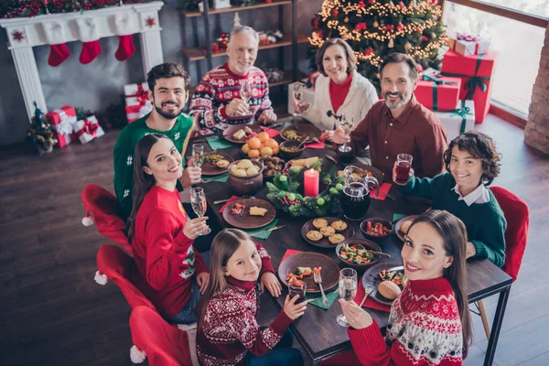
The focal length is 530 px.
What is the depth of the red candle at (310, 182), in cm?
260.4
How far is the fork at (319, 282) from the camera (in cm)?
206.1
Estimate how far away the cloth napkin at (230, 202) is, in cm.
264.6
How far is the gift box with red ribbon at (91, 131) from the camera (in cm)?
528.5
